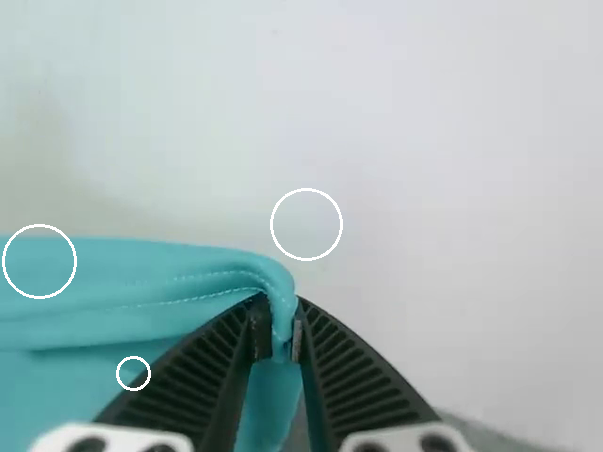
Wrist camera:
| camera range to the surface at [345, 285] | 39.3 centimetres. |
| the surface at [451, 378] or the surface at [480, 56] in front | The surface at [480, 56]. |
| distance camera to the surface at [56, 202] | 39.4 centimetres. |
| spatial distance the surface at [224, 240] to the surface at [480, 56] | 26.6 centimetres. |
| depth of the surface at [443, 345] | 40.3 centimetres. |
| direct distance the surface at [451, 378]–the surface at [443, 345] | 3.7 centimetres. |
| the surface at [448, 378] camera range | 41.2 centimetres. |
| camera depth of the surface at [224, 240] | 38.7 centimetres. |
